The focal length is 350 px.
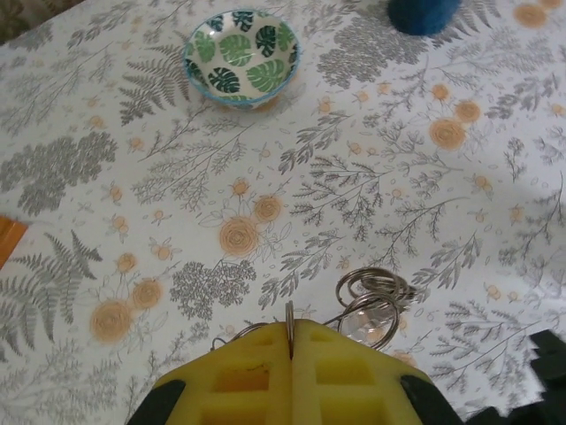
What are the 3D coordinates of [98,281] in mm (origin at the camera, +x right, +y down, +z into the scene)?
(-188, 68, 343)

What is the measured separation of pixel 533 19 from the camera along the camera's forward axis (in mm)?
439

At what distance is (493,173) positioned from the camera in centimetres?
37.4

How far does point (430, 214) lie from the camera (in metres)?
0.361

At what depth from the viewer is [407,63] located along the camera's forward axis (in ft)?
1.379

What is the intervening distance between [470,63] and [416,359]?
35.2 cm

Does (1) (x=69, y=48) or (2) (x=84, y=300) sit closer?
(2) (x=84, y=300)

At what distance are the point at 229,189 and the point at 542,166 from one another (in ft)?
1.133

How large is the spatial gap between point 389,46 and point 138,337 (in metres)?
0.437

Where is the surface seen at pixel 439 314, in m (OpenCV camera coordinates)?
(0.147, 0.098, 0.329)

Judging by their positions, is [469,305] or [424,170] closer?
[469,305]

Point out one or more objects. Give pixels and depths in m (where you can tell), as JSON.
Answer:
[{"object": "blue mug", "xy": [423, 13]}, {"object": "keyring", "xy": [370, 297]}, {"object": "leaf-patterned bowl", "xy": [240, 57], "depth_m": 0.409}]

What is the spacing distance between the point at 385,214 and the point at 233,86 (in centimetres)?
22.7

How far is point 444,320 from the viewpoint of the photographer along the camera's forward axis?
32.8 cm

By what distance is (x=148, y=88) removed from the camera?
0.413m

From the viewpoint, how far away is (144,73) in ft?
1.377

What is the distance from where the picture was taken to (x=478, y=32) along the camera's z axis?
434 millimetres

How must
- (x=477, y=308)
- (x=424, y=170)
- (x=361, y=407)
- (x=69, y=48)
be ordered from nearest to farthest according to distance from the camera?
(x=361, y=407), (x=477, y=308), (x=424, y=170), (x=69, y=48)
